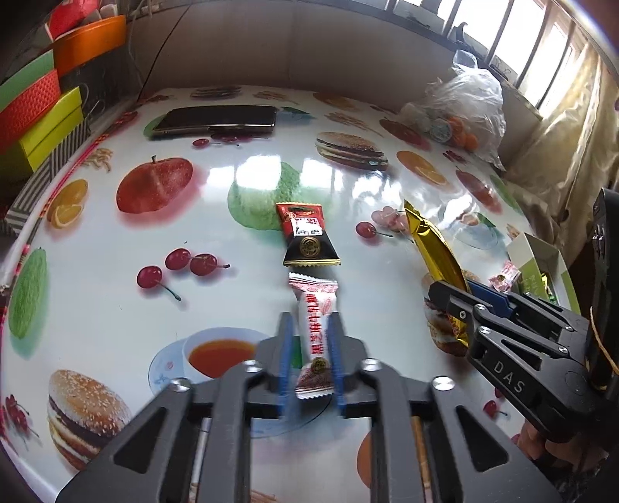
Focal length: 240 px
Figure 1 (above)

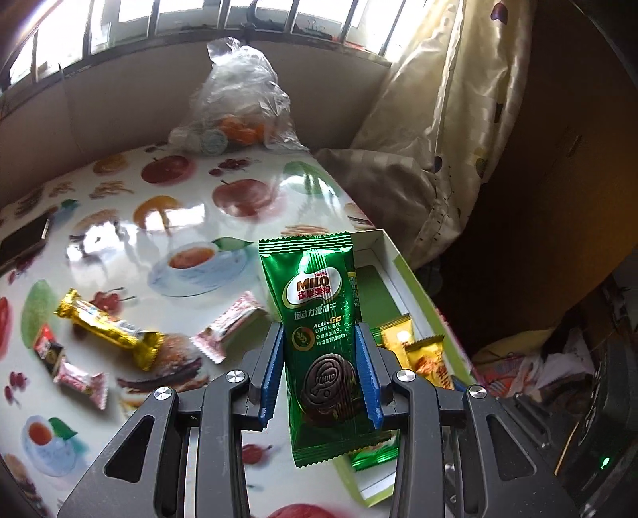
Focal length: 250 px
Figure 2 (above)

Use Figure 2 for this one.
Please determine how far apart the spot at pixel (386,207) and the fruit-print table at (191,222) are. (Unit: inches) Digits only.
17.4

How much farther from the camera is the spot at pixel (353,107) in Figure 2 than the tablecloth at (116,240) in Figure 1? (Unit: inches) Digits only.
15.8

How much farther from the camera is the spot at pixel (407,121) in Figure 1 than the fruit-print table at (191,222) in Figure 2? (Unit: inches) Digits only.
3.8

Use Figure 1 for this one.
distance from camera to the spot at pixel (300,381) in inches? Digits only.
4.3

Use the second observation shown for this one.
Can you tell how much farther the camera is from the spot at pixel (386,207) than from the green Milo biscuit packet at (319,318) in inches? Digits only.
17.4

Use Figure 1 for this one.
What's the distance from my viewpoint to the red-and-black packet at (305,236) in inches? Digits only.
6.3

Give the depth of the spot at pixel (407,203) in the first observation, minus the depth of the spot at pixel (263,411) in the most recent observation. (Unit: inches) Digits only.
4.5

